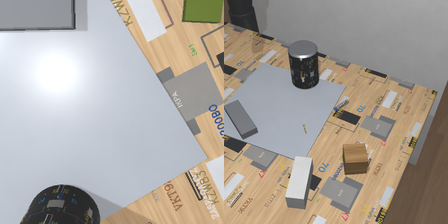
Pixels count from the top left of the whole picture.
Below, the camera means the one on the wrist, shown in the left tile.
From the camera's point of view, is the block at (x=10, y=6) more than 74 centimetres away?
Answer: no
In three-dimensional space, how far apart are the spot at (x=74, y=41) and the block at (x=10, y=6) (centimeters)?
Answer: It's about 6.2 centimetres.
How far away from the viewer does the spot at (x=173, y=58) sit (centimeters)?
Answer: Its depth is about 34.2 centimetres.
Report the depth value at the spot at (x=7, y=177). In centimeters, please.
Answer: 36.1 centimetres or so.
